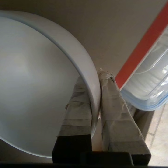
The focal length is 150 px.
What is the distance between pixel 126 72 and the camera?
129 millimetres

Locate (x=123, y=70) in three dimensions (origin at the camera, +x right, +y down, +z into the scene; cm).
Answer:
(3.4, -1.1, 12.8)

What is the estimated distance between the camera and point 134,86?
1.110 feet

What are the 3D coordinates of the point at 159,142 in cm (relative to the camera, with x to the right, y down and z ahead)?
(34.5, 26.7, 67.9)

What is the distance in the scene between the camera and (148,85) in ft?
1.043

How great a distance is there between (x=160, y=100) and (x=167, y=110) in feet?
1.214

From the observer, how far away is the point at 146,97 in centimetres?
33.2

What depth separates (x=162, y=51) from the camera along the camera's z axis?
29.6 centimetres

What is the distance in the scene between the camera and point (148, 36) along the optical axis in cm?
11.2

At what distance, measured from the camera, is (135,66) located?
0.409ft

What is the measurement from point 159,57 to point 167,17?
0.713ft

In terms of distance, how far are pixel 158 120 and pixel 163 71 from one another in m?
0.433

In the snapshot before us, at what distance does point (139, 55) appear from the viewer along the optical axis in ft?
0.396

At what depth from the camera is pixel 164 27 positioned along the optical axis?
0.107m

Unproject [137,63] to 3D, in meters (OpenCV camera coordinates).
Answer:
(0.044, -0.017, 0.123)
